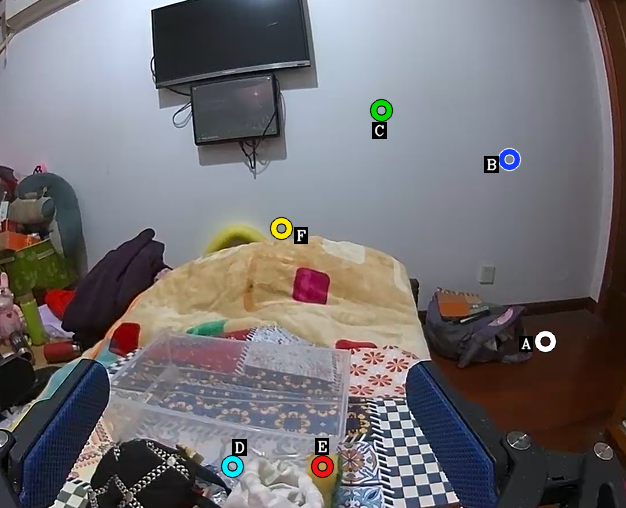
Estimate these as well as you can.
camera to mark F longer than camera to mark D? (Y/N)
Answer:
Y
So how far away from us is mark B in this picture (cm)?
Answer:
154
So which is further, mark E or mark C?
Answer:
mark C
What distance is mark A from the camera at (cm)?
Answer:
151
